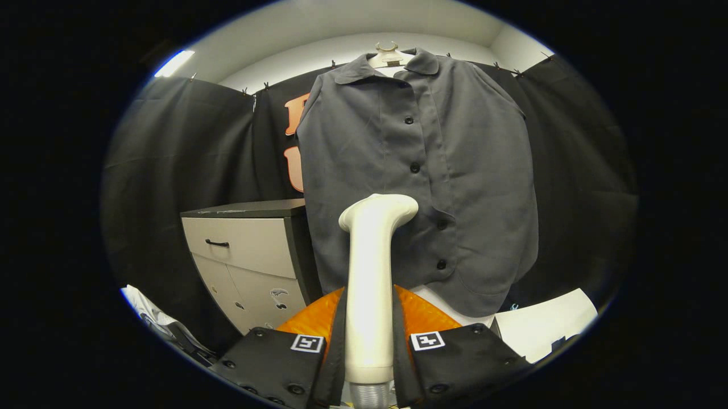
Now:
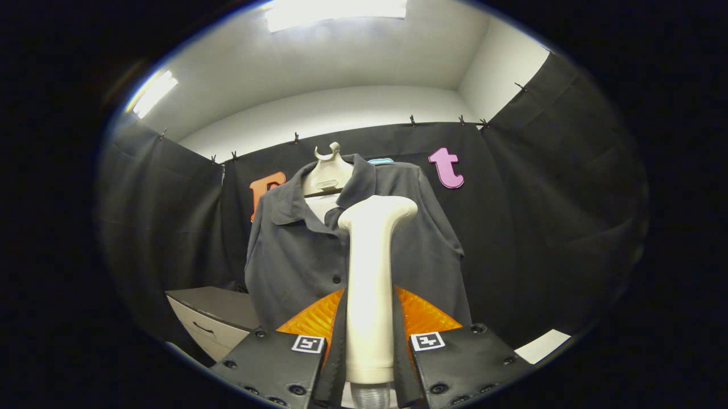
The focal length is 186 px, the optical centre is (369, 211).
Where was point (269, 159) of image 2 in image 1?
[305, 84]
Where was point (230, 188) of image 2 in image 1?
[262, 113]
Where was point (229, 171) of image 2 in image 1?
[261, 99]
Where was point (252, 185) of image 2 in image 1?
[288, 104]
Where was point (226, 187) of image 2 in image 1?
[258, 113]
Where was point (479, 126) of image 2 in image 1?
[513, 74]
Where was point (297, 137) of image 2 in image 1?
[334, 64]
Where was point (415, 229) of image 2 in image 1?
[478, 93]
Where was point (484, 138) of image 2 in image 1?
[520, 84]
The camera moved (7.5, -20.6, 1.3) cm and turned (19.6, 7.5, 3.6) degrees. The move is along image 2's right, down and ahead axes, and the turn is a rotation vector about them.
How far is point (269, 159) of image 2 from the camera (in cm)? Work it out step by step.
Same point in image 1: (305, 84)
Lens distortion: too large to triangulate
Estimated depth: about 112.8 cm
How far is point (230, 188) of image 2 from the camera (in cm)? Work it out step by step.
Same point in image 1: (262, 113)
Lens distortion: too large to triangulate
Estimated depth: about 108.7 cm
